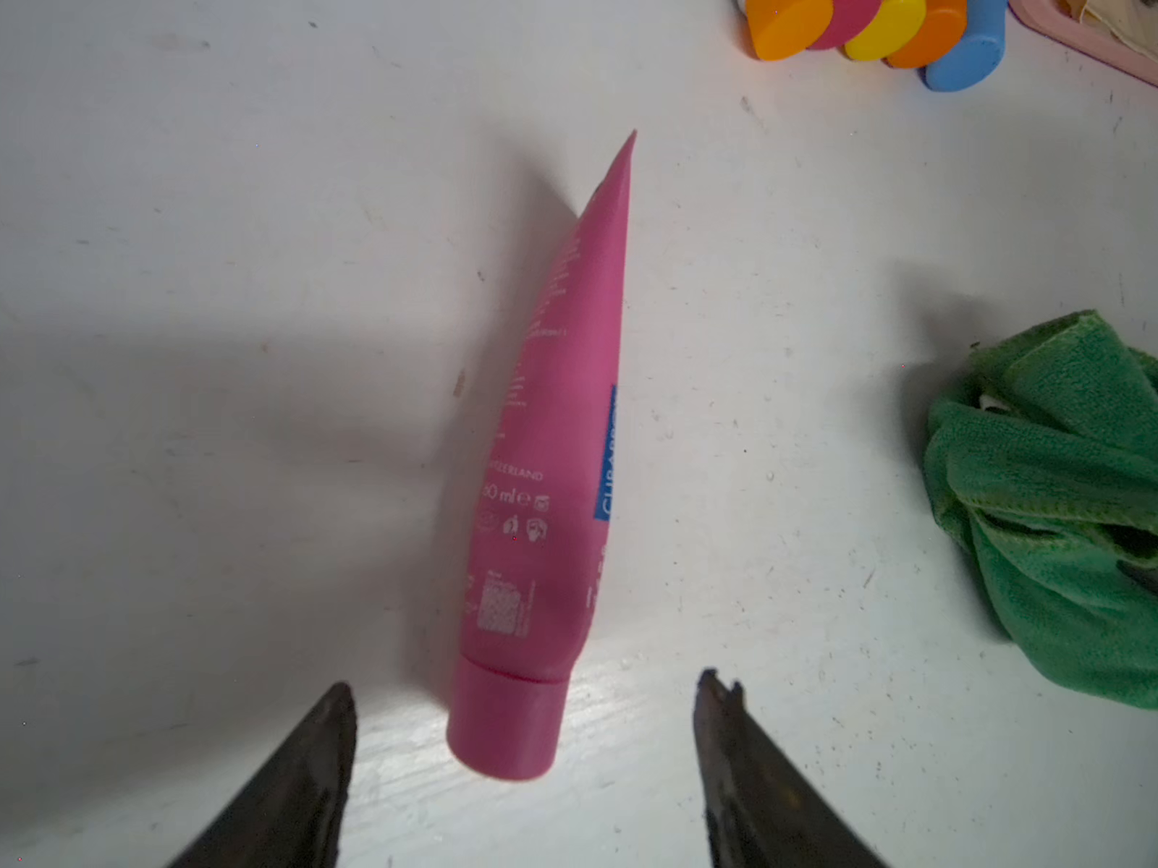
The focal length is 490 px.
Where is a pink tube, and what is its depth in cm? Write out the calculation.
Position in the image: (544, 498)
Edge pixels: (495, 444), (611, 462)
Apparent size = √((611 - 495)² + (462 - 444)²) = 117 px
Real size ≈ 3.2 cm
Depth = focal length × real size / apparent size = 490 × 3.2 / 117 = 13.4 cm
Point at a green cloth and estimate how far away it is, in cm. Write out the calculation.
Position in the image: (1075, 477)
Edge pixels: (1070, 315), (1070, 688)
Apparent size = 688 - 315 = 373 px
Real size ≈ 14.8 cm
Depth = focal length × real size / apparent size = 490 × 14.8 / 373 = 19.4 cm
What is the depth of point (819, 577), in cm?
18.9
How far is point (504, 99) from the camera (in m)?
0.155
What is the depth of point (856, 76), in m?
0.224
